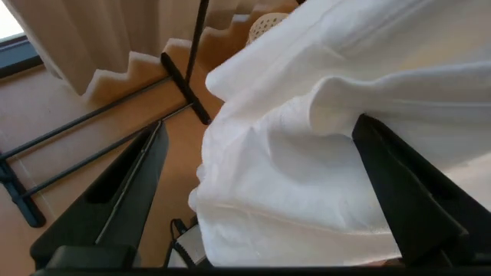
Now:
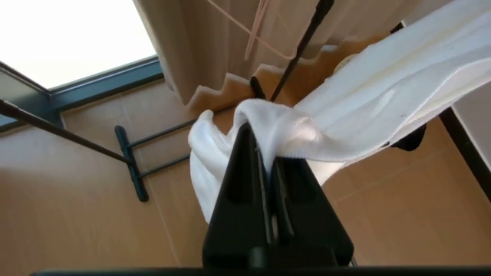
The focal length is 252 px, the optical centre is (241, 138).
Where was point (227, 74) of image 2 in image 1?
[131, 53]
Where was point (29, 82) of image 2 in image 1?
out of view
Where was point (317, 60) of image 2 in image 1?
[231, 32]
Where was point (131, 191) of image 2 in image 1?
[17, 216]
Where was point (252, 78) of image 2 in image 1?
[162, 55]
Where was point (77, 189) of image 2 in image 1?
out of view
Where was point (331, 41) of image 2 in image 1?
[241, 8]
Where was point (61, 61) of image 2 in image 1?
out of view
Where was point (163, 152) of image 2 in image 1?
[59, 157]
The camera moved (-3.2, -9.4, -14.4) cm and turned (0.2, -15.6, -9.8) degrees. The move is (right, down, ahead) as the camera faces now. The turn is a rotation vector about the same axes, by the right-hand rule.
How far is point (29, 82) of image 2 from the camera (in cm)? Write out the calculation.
In image 1: out of view, so can't triangulate
Depth by eye ≈ 110.7 cm
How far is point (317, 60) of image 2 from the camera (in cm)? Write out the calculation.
In image 1: (231, 32)
Lens distortion: small
With the camera's turn undone = (231, 32) rotated by (-0.2, 15.6, 9.8) degrees = (319, 35)
Disparity in y = 35 - 60 = -25 px
Pixels from centre = 35 - 138 = -103 px
Depth = (focal length · move down - pixels from centre · move ahead) / disparity = (252 · (-9.4) - (-103) · (-14.4)) / (-25) = (-2368.8 - 1483.2) / (-25) = -3852 / (-25) = 154.1 cm
